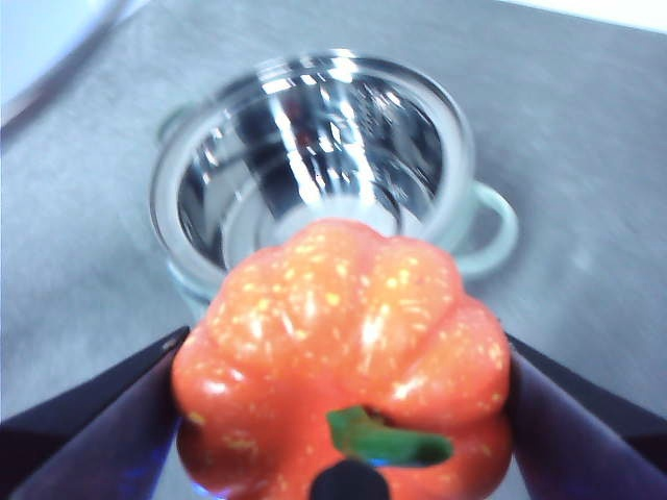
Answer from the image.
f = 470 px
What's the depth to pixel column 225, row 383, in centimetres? 8.8 cm.
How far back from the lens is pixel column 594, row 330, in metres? 0.382 m.
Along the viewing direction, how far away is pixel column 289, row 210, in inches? 18.1 in.
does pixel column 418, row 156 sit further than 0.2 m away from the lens Yes.
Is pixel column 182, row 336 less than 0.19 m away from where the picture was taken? Yes.
